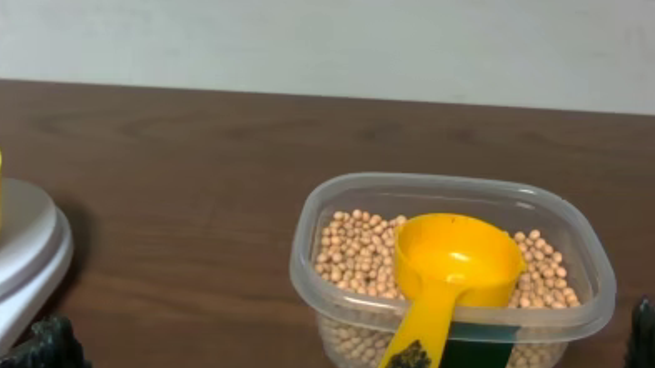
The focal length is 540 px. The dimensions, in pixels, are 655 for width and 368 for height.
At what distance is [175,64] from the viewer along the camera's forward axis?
2.009 ft

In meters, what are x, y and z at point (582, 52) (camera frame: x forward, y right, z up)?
(0.573, 0.276, 0.142)

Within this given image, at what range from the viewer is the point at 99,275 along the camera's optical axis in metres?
0.361

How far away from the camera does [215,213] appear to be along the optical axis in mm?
425

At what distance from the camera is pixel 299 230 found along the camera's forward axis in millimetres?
288

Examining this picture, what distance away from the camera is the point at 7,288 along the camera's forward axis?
1.006ft

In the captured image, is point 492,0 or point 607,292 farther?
point 492,0

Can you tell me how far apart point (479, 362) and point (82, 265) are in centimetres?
26.5

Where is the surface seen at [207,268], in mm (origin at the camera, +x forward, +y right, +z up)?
(369, -81, -57)

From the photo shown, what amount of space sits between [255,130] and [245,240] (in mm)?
179

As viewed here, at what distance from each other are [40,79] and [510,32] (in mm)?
535

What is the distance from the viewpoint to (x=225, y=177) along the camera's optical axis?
469 millimetres

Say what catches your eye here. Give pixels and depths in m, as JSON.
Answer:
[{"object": "tub", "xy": [352, 257], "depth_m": 0.301}]

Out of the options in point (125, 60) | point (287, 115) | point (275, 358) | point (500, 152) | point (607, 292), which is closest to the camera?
point (607, 292)

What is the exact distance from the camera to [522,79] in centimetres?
59.4

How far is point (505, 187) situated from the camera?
0.324m

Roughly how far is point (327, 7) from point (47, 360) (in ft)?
1.720

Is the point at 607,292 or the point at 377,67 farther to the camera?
the point at 377,67
